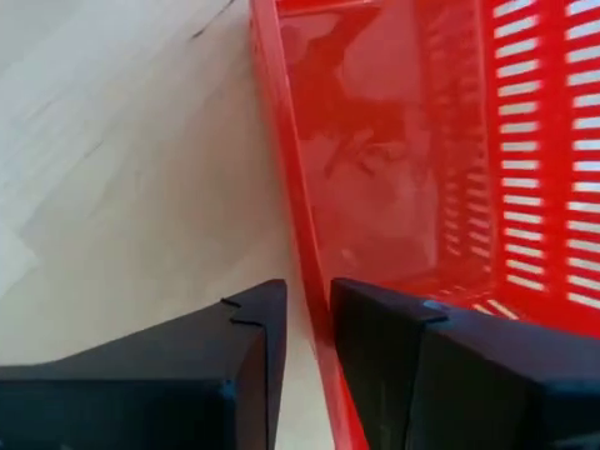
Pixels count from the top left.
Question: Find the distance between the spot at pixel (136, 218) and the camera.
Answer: About 6 inches.

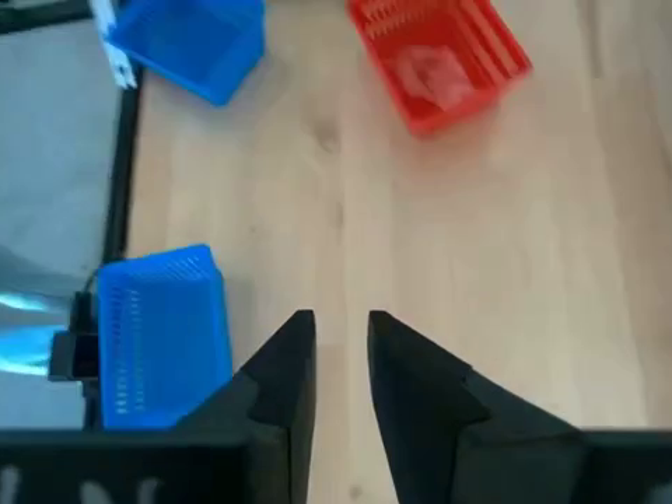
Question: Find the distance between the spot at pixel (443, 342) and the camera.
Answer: About 16 inches.

